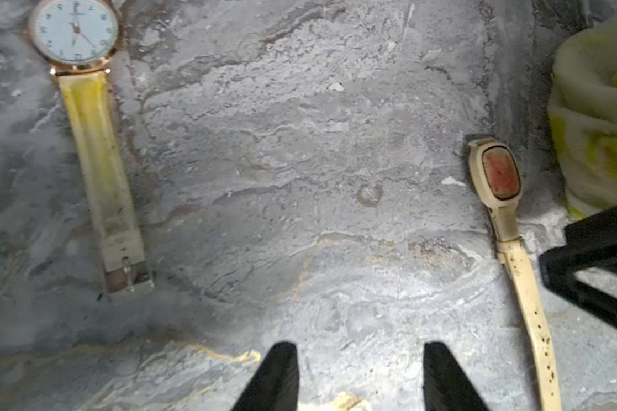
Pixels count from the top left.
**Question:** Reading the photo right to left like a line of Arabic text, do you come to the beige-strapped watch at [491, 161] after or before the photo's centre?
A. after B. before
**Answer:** B

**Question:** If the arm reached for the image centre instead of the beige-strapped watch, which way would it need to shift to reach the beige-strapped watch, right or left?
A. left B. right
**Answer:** B

